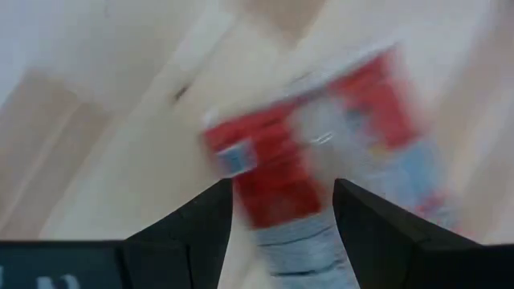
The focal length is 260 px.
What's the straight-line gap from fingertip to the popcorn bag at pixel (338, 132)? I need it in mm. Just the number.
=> 38
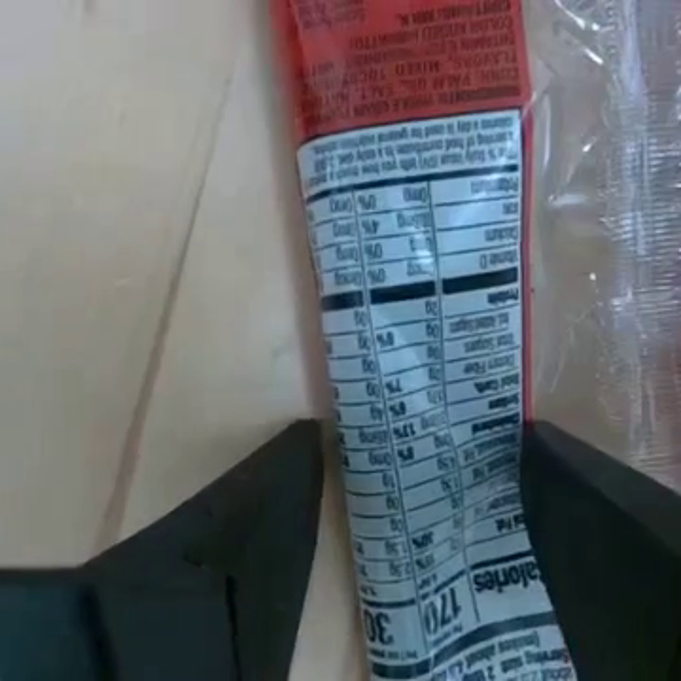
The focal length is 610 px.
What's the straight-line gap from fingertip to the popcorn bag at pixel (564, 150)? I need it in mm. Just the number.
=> 56
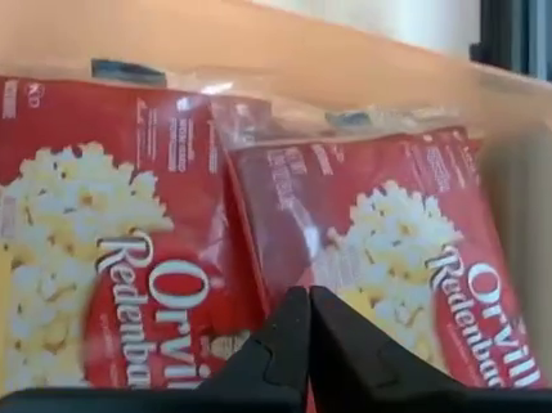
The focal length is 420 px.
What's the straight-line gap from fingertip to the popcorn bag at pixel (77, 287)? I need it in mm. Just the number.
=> 62
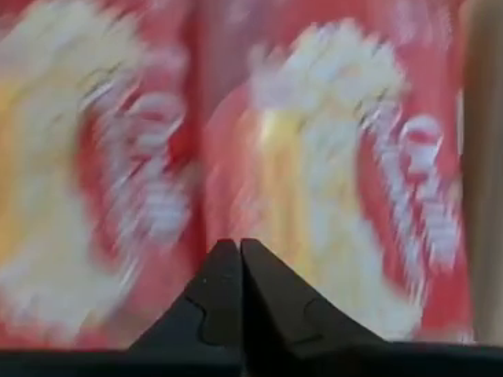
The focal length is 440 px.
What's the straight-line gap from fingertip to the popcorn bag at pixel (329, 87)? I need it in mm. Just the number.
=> 84
